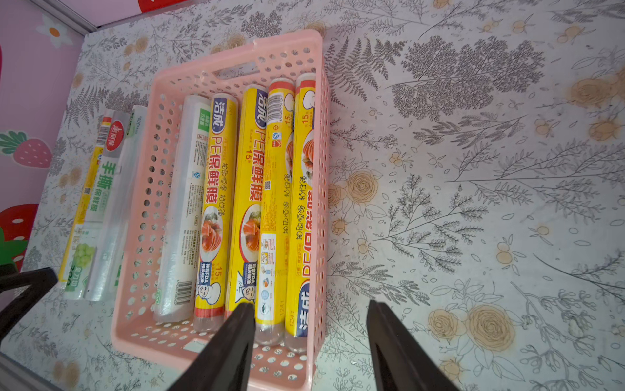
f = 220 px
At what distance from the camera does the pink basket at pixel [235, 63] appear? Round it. 11 inches
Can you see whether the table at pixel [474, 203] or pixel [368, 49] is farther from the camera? pixel [368, 49]
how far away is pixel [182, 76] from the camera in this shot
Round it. 12 inches
